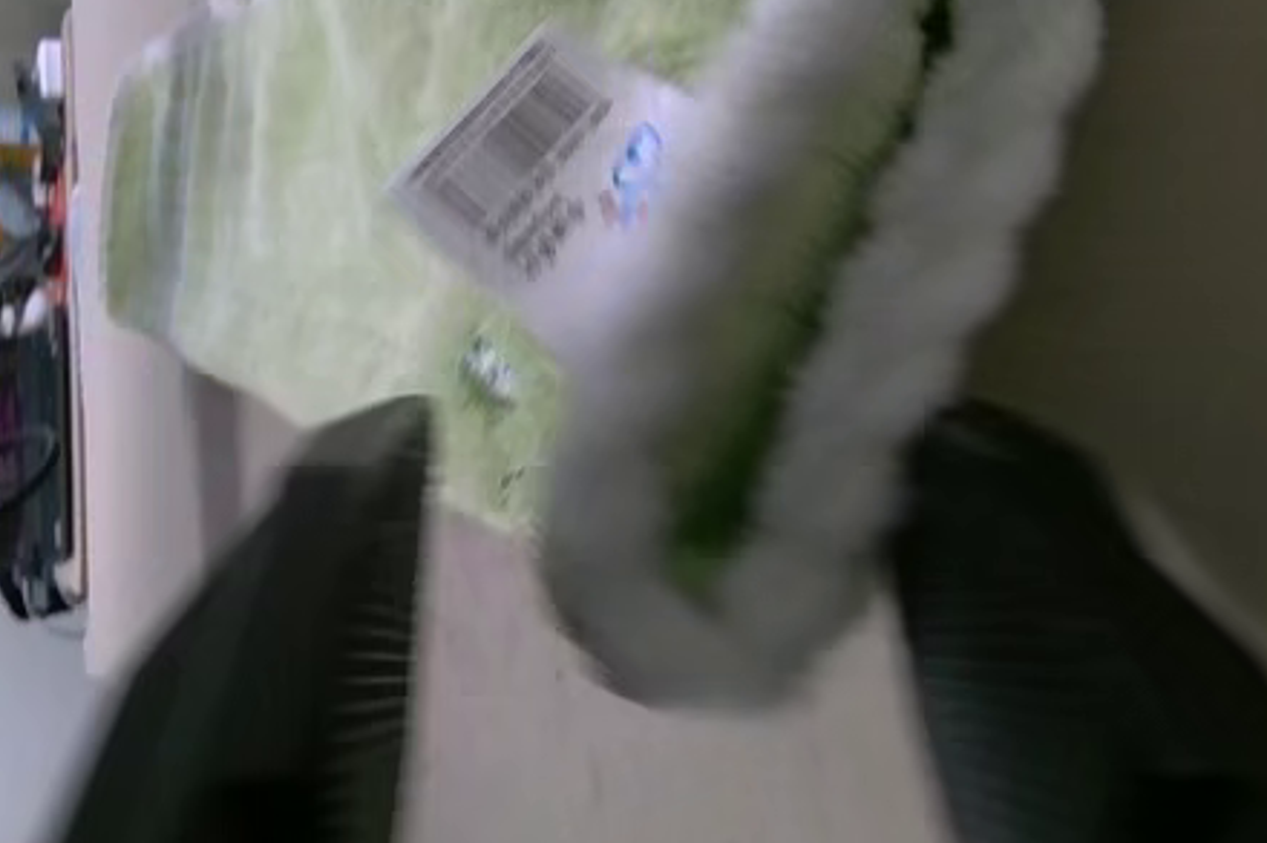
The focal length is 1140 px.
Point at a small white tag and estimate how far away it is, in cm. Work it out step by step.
Location: (539, 185)
Edge pixels: (476, 279), (657, 81)
Apparent size = sqrt((657 - 476)^2 + (279 - 81)^2) = 268 px
Real size ≈ 3.2 cm
Depth = focal length * real size / apparent size = 1140 * 3.2 / 268 = 13.6 cm
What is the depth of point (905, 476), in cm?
8.4
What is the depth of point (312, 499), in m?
0.08
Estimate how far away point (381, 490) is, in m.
0.08
